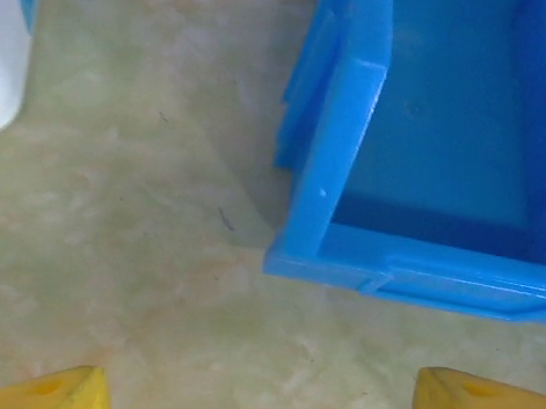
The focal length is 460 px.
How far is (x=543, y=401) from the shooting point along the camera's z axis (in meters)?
0.074

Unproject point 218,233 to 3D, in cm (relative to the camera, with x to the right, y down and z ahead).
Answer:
(-2.5, 1.3, 20.7)

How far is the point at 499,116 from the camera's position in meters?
0.261

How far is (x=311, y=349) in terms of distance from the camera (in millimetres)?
197

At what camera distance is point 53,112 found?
21.2cm

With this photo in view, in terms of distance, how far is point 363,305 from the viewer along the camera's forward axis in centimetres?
21.0

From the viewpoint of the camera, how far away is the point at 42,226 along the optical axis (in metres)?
0.192

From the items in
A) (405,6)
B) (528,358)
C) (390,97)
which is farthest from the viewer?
(405,6)

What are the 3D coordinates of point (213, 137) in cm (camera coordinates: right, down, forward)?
(-2.9, -3.3, 22.5)

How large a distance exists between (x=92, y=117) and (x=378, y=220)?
0.147m

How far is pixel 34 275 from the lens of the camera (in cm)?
18.4

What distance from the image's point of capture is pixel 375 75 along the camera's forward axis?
10.8 centimetres

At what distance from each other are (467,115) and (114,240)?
200 mm

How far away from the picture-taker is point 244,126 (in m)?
0.231

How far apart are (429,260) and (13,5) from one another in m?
0.187

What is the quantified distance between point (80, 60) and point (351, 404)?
0.206 metres

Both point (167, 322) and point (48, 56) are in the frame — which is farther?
point (48, 56)

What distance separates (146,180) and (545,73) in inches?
8.10

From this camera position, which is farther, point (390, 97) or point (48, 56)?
point (390, 97)

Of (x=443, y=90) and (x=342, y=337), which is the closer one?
(x=342, y=337)

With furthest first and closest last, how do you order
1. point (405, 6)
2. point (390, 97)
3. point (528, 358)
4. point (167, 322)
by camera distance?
1. point (405, 6)
2. point (390, 97)
3. point (528, 358)
4. point (167, 322)

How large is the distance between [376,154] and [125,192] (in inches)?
4.95

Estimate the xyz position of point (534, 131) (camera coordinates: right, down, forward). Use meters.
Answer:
(0.134, -0.037, 0.238)
